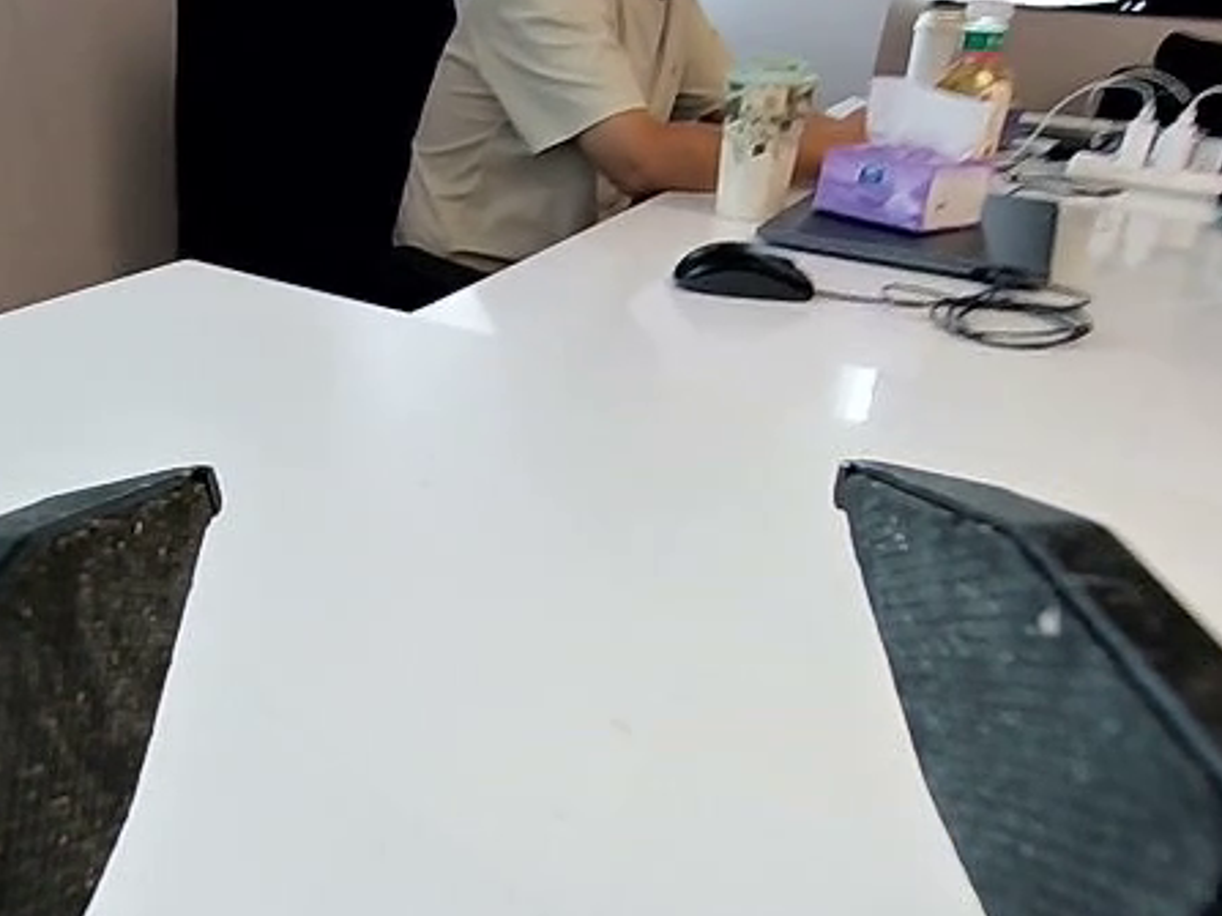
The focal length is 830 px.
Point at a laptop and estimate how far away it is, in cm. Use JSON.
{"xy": [1010, 250], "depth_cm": 71.7}
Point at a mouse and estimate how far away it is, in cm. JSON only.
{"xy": [725, 269], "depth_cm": 62.8}
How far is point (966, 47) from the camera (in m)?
0.79
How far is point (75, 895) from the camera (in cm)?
7.0
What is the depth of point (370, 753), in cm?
25.1
